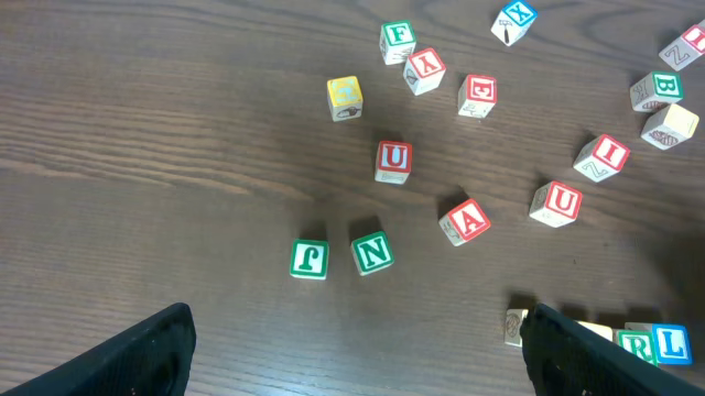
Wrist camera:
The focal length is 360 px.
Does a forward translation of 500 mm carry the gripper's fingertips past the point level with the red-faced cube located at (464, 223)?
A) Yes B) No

A

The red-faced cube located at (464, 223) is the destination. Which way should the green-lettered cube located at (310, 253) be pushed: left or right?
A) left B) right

B

